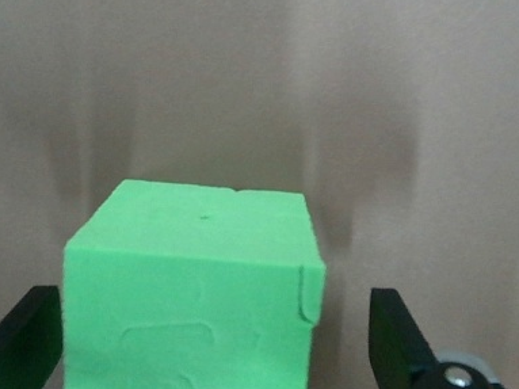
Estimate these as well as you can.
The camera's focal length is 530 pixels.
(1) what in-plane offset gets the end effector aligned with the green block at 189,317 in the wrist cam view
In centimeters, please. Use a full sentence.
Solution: The end effector points straight at the green block at 189,317 after shifting 0.3 centimetres left and 2.0 centimetres up.
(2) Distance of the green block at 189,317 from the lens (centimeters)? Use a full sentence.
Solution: The green block at 189,317 is at a depth of 12.1 centimetres.
